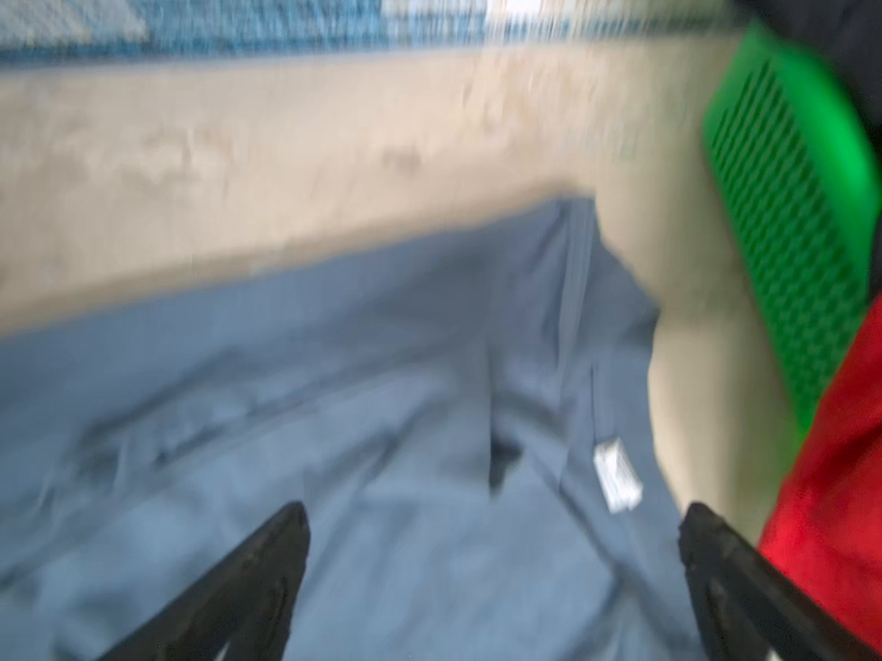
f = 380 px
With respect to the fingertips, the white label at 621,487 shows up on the right side of the frame.
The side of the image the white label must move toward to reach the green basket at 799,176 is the right.
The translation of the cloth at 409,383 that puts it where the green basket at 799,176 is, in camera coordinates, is 17.5 centimetres to the right, 8.9 centimetres up and 3.3 centimetres back.
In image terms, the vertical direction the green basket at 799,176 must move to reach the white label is down.
